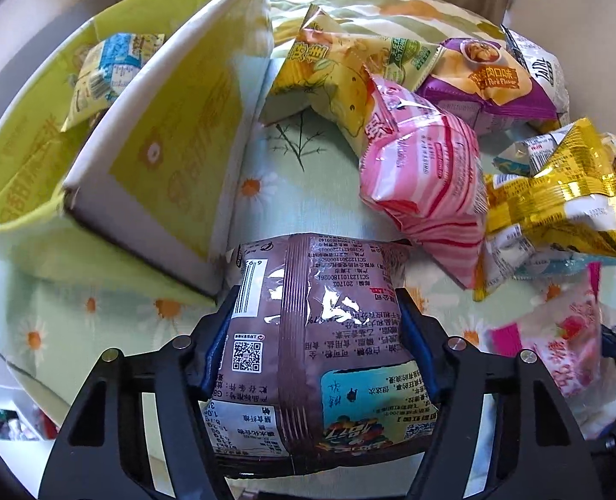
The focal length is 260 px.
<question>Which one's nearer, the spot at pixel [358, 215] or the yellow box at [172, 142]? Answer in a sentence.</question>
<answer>Comparing the spot at pixel [358, 215] with the yellow box at [172, 142], the nearer to the camera is the yellow box at [172, 142].</answer>
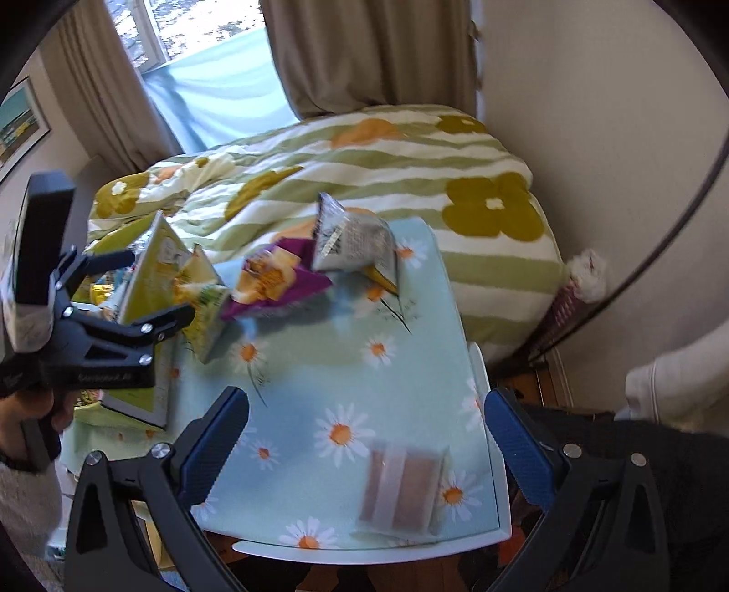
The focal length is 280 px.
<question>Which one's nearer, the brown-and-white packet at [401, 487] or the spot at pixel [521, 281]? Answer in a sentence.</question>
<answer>Comparing the brown-and-white packet at [401, 487] with the spot at pixel [521, 281], the nearer to the camera is the brown-and-white packet at [401, 487].</answer>
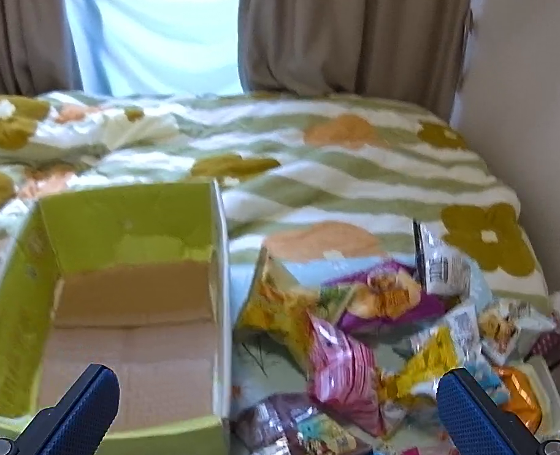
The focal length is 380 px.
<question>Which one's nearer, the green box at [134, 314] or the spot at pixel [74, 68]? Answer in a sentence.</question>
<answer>Comparing the green box at [134, 314] with the spot at pixel [74, 68], the nearer to the camera is the green box at [134, 314].</answer>
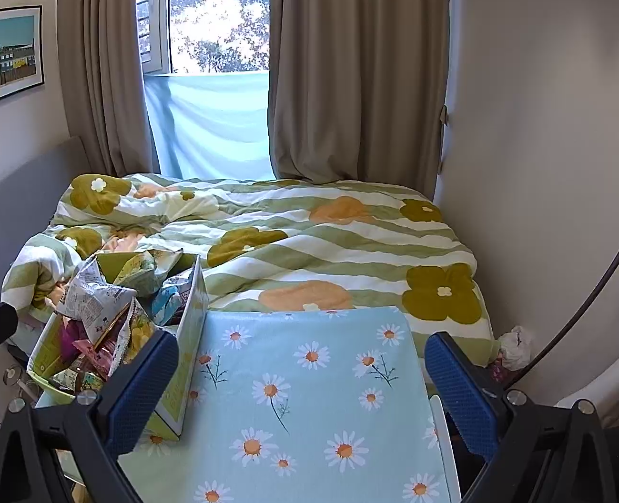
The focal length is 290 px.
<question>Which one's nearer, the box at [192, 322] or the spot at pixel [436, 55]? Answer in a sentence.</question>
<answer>Comparing the box at [192, 322] with the spot at pixel [436, 55], the nearer to the camera is the box at [192, 322].</answer>
